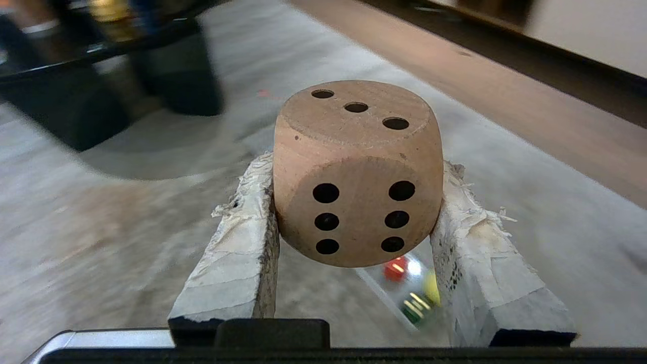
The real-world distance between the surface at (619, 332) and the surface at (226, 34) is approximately 1.857 meters.
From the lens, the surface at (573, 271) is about 0.713 meters away.
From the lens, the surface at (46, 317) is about 0.770 meters away.
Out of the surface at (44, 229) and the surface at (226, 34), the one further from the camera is the surface at (226, 34).
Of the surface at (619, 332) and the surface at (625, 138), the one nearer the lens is the surface at (619, 332).
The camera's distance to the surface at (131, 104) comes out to 1.325 meters.
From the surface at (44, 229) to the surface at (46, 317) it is 0.304 meters.
